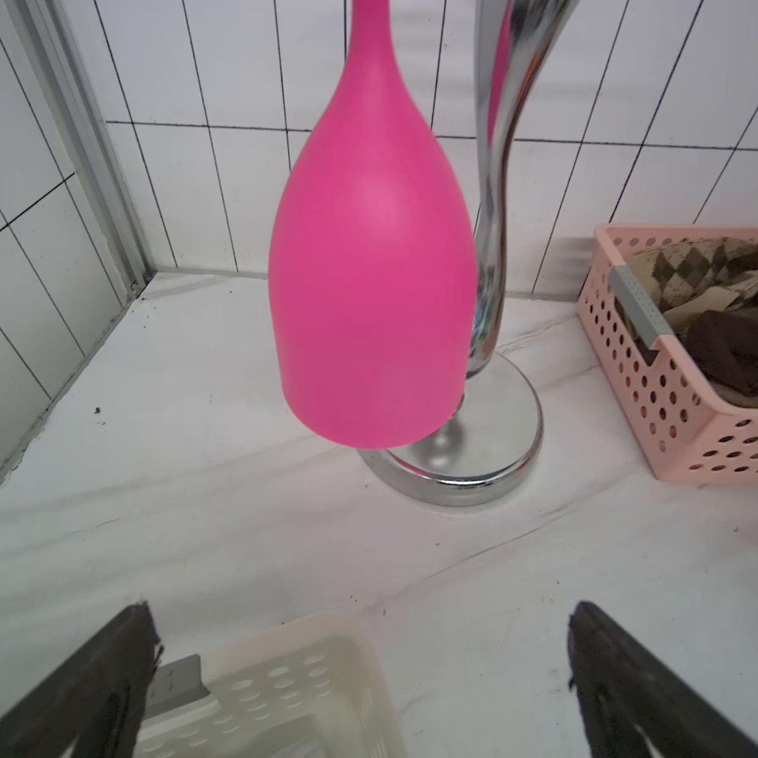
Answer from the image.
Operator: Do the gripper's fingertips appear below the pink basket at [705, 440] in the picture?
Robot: Yes.
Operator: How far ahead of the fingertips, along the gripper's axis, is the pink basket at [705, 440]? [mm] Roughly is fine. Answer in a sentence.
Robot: The forward distance from the fingertips along the approach axis to the pink basket is 157 mm.
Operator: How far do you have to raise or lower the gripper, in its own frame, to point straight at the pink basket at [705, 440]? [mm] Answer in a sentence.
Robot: The up/down offset of the pink basket at [705, 440] from the tool axis, in gripper coordinates, is 62 mm down.
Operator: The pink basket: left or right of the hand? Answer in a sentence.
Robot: From the hand's current position, the pink basket is to the right.
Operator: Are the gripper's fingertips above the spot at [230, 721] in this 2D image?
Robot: Yes.
